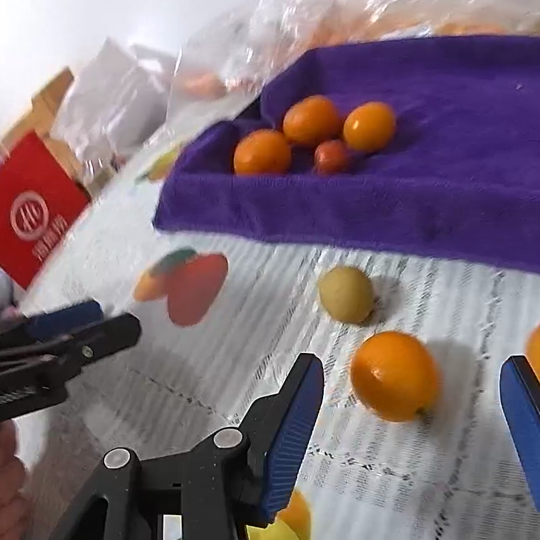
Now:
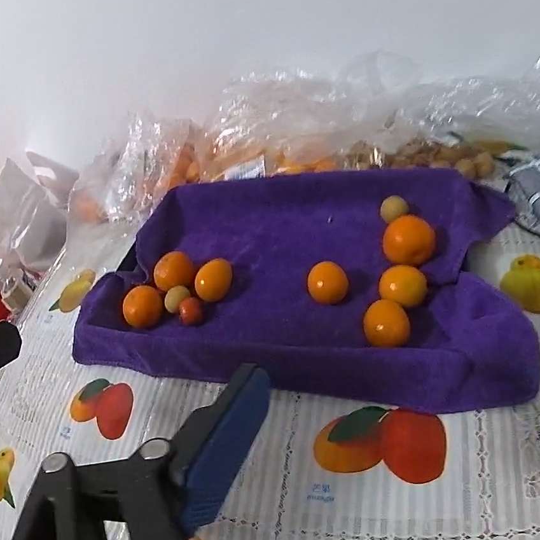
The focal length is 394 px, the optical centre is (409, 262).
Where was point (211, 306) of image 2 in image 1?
[364, 158]
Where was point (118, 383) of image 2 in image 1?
[209, 253]
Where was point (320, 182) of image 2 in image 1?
[504, 46]
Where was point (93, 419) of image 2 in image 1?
[161, 298]
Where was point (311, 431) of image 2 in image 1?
[520, 327]
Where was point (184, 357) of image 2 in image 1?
[323, 206]
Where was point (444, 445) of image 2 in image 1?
out of view
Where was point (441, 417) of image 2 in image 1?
out of view
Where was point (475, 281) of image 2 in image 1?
out of view
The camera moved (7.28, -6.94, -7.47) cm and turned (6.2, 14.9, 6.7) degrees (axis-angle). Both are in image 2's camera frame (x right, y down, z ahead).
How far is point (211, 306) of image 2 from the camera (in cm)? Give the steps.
In image 1: (364, 158)
Lens distortion: too large to triangulate
Estimated depth ~ 30.7 cm
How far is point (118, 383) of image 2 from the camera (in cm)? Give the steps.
In image 1: (209, 253)
Lens distortion: too large to triangulate
Estimated depth ~ 25.8 cm
